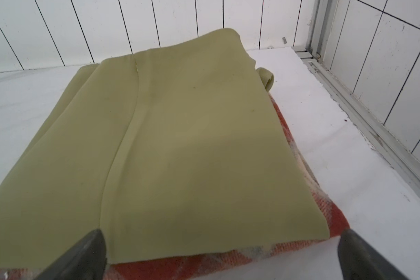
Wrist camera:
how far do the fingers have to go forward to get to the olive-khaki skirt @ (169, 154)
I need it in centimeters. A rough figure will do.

About 7 centimeters

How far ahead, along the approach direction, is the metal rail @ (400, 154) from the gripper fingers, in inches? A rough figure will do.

About 7 inches

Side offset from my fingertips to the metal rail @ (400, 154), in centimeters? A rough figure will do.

Right: 24 centimeters

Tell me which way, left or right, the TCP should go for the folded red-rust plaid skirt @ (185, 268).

Left

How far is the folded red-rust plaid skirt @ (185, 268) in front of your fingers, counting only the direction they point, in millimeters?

About 32 millimeters

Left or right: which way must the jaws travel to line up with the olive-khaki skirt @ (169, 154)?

Left

